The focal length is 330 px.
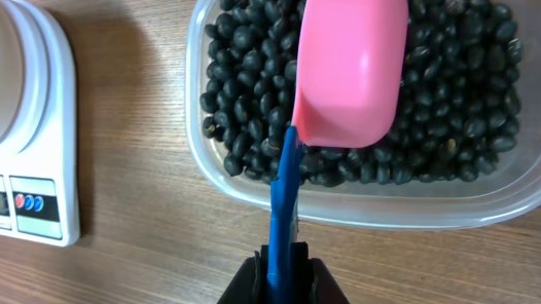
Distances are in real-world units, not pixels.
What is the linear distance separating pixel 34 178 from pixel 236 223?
0.194 metres

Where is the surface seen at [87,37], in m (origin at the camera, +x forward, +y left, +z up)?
(0.300, 0.161, 0.101)

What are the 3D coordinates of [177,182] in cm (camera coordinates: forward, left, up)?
(26.2, 7.2, -2.4)

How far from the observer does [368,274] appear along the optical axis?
20.1 centimetres

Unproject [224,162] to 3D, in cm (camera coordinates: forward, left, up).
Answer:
(15.8, 2.1, -0.5)

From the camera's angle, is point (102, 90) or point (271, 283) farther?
point (102, 90)

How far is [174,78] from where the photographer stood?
0.855ft

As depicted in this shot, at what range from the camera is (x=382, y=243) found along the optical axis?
0.197 meters

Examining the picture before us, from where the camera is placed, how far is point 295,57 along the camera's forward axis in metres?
0.147

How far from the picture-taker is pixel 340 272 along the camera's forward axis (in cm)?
20.9

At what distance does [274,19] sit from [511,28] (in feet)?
0.337

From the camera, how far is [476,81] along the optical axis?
147mm

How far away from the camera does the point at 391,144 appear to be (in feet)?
0.510

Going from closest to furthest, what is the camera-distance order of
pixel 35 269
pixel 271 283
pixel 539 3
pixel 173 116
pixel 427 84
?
pixel 271 283, pixel 539 3, pixel 427 84, pixel 173 116, pixel 35 269

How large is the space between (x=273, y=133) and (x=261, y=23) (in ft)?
0.167

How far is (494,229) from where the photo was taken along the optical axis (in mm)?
172

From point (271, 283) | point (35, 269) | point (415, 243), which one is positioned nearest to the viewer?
point (271, 283)

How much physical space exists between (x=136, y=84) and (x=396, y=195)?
0.222 m

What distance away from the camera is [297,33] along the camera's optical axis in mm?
147

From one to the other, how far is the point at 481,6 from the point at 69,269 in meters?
0.376

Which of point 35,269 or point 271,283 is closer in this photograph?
point 271,283

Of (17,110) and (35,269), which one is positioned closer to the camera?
(17,110)

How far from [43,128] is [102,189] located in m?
0.070
